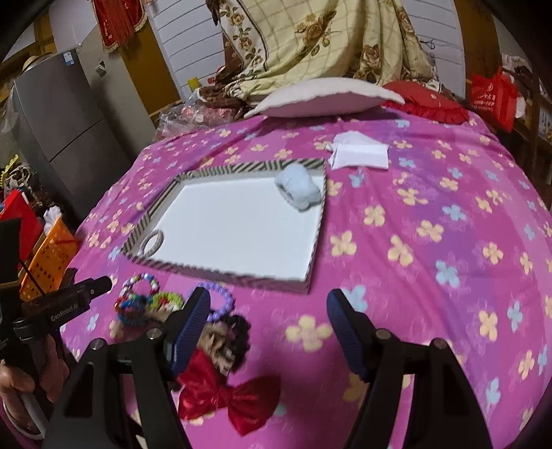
(1) How much farther from the viewer is the point at <122, 91> than the point at <99, 341>? Tell me briefly.
Solution: Close to 102.1 cm.
(2) What's the distance from my viewpoint to the point at <287, 342>? Tell me briefly.
Solution: Around 19.7 cm.
(3) Distance, the point at <99, 341> to the point at <287, 342>? Tell me briefly.
Solution: Somewhere around 17.6 cm.
(4) Give the depth of the point at <123, 298> relative to the camera. Tell me briefly.
Solution: It's 28.2 cm away.
(5) Could you check if the point at <264, 401> is closer to the camera than 7 cm? Write 1 for yes and 0 for no.
Solution: 0
(6) Tell me if the point at <418, 165> is farther away than the point at <128, 331>. Write 1 for yes and 0 for no.
Solution: 1
(7) The point at <123, 298> is how far from the point at <128, 331>? Tell me briefly.
Solution: About 6.1 cm, straight-line.
(8) I'm wondering how far the point at <122, 91> is from the point at <418, 165>. Tell me briefly.
Solution: Approximately 191.8 cm.
